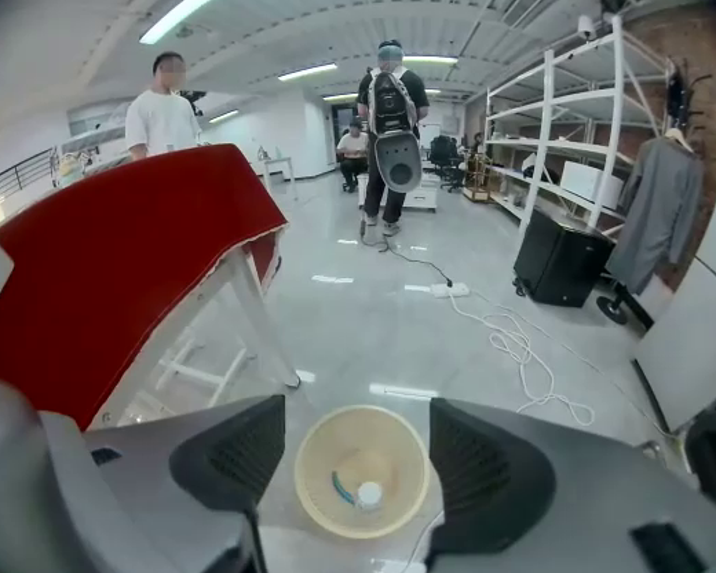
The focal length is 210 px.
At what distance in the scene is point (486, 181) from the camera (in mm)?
3150

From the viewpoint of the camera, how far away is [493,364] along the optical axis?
755 millimetres

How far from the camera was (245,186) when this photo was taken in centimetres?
34.0

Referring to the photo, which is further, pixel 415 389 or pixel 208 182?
pixel 415 389

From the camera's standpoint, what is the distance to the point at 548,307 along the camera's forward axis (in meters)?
1.000

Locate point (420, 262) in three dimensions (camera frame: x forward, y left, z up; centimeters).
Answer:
(146.5, -45.2, 17.7)

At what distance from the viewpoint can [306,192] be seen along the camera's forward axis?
4098 mm

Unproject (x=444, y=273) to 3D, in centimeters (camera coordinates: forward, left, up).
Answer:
(133.9, -57.9, 9.2)

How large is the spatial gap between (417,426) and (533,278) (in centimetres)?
113.3

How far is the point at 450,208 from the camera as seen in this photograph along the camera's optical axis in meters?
2.655

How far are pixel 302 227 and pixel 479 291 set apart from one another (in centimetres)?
186.1

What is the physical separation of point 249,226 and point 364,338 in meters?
0.702

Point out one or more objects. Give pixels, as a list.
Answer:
- bin (314,482)

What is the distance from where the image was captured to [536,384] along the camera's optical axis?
64.3 cm

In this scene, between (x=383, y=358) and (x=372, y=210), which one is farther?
(x=372, y=210)

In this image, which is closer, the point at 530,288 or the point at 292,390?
the point at 292,390

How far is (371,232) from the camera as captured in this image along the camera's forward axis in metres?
1.997

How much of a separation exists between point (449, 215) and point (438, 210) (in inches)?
9.46
